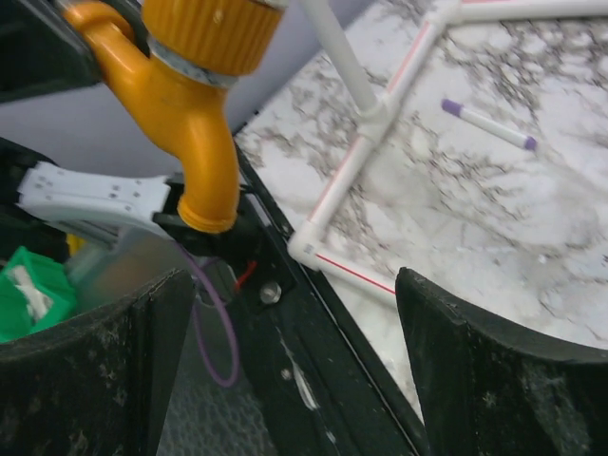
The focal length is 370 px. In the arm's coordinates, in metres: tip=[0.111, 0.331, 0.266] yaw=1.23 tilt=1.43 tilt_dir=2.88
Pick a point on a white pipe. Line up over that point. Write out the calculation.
White pipe: at (330, 33)
Where the gripper would land: (439, 373)
Offset right in the image ~ -0.010 m
Offset up in the image ~ 0.291 m
Image right, in the arm's axes = (cos(yaw), sin(yaw)) = (cos(1.23), sin(1.23)) = (0.334, 0.942)
Image up, in the arm's axes = (-sin(yaw), cos(yaw)) = (-0.942, 0.334)
Move = offset right * image right + offset up * image up = -0.010 * (0.334, 0.942) + 0.291 * (-0.942, 0.334) = (-0.277, 0.088) m
Goal = tip + move = (0.111, 0.331) + (-0.277, 0.088) = (-0.166, 0.419) m
Distance to move = sqrt((-0.277)**2 + 0.088**2) = 0.291 m
Lined up already (within 0.02 m)? 0.291 >= 0.02, so no
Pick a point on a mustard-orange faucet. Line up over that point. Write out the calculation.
Mustard-orange faucet: at (207, 43)
Where the gripper would land: (439, 373)
Offset right in the image ~ 0.022 m, after correcting for the viewing angle (in raw pixels, the point is left of the landing spot)
Offset up in the image ~ 0.033 m
Image right, in the arm's axes = (cos(yaw), sin(yaw)) = (cos(1.23), sin(1.23)) = (0.334, 0.942)
Image up, in the arm's axes = (-sin(yaw), cos(yaw)) = (-0.942, 0.334)
Move = offset right * image right + offset up * image up = 0.022 * (0.334, 0.942) + 0.033 * (-0.942, 0.334) = (-0.024, 0.032) m
Goal = tip + move = (0.111, 0.331) + (-0.024, 0.032) = (0.087, 0.363) m
Distance to move = sqrt((-0.024)**2 + 0.032**2) = 0.040 m
Lined up already (within 0.02 m)? 0.040 >= 0.02, so no
